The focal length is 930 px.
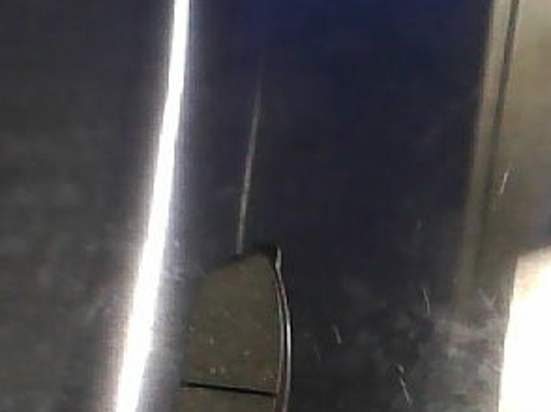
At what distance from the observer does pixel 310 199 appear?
1.135 ft

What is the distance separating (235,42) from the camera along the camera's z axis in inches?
15.24

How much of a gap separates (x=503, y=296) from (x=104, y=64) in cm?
18.9

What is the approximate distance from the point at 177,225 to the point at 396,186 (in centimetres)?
8.3

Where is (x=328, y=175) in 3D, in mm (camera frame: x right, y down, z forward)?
(20, -12, 350)

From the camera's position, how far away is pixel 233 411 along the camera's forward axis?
0.29 metres

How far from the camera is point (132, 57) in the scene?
38.9 cm

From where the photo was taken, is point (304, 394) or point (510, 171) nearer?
point (304, 394)

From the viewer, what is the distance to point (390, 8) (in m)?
0.39

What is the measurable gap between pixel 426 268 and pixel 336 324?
1.50 inches

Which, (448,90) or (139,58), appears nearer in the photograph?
(448,90)

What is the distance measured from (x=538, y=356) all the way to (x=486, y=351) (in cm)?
1.7

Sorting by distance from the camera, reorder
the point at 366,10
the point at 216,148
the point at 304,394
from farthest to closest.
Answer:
the point at 366,10 > the point at 216,148 > the point at 304,394

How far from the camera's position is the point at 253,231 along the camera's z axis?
13.46 inches

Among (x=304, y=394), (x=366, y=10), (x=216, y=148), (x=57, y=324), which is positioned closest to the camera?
(x=304, y=394)

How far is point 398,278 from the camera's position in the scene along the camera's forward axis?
1.069 ft

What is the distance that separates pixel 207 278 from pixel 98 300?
0.04 metres

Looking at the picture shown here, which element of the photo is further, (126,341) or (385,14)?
(385,14)

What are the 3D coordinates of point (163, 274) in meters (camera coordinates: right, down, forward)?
(-0.041, 0.025, 0.337)

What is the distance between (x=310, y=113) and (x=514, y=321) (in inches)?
4.47

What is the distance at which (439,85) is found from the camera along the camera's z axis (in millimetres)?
365

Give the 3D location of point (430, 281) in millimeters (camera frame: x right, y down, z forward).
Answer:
(54, 27, 324)

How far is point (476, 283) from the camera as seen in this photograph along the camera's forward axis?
0.32 metres
